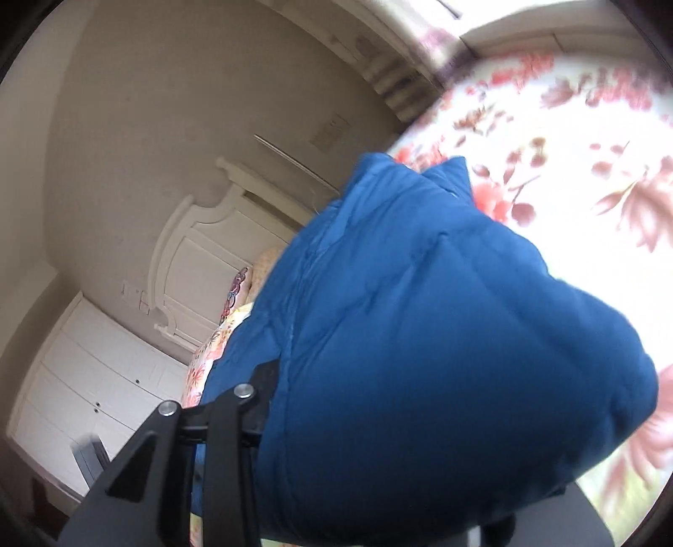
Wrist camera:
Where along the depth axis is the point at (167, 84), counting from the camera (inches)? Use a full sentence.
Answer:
The point at (167, 84) appears at a camera distance of 30.1 inches.
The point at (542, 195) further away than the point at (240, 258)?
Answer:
no
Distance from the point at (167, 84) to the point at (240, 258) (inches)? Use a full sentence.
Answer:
A string stretched from the point at (240, 258) to the point at (167, 84) would measure 40.3 inches.
